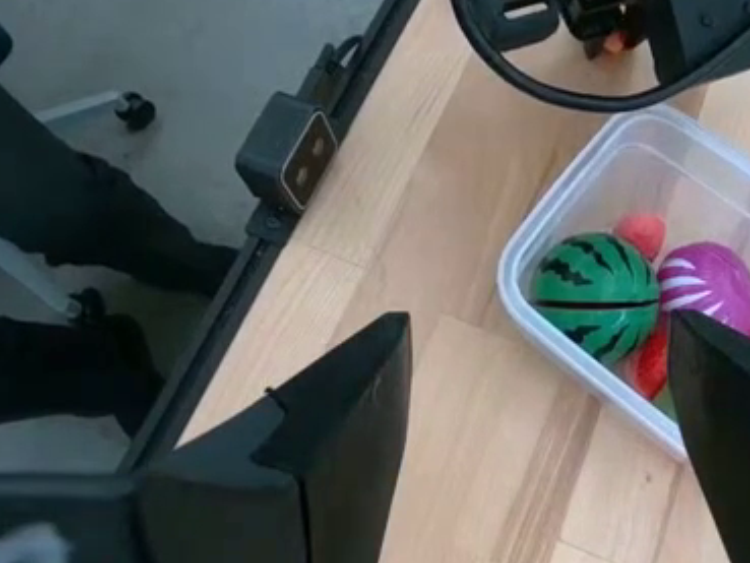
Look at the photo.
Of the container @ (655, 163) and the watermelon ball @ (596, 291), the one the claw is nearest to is the watermelon ball.
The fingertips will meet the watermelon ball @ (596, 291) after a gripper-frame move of 4.2 cm to the right, 7.1 cm down and 16.0 cm forward.
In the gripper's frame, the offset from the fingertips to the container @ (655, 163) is 7.5 cm to the right, 2.7 cm down and 20.6 cm forward.
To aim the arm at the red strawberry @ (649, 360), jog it 6.6 cm to the right and 10.1 cm down.
